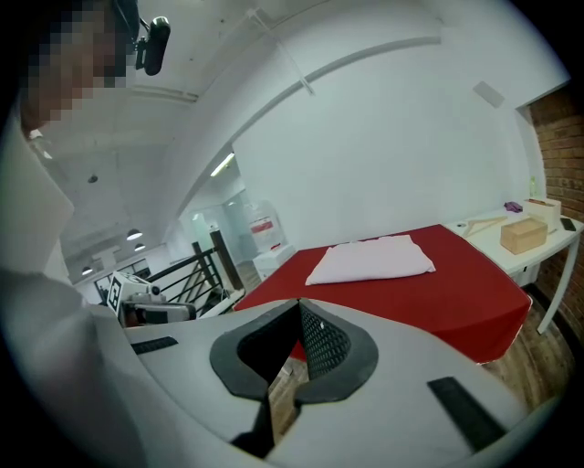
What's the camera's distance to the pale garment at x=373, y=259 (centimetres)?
64.5
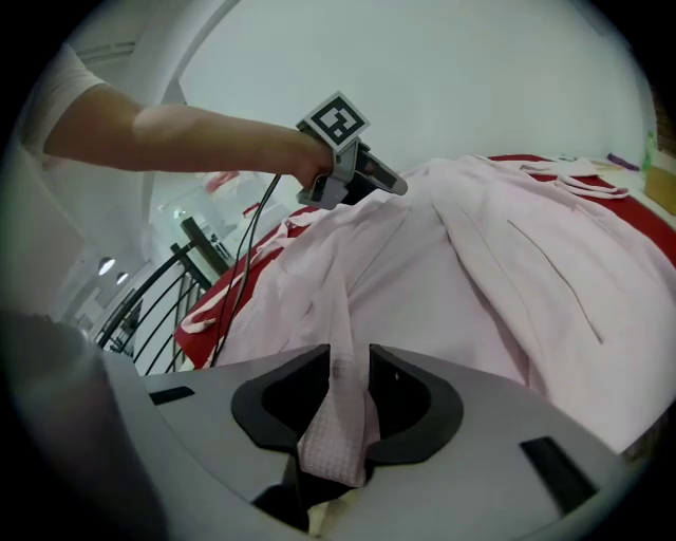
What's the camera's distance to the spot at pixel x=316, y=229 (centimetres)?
31.4
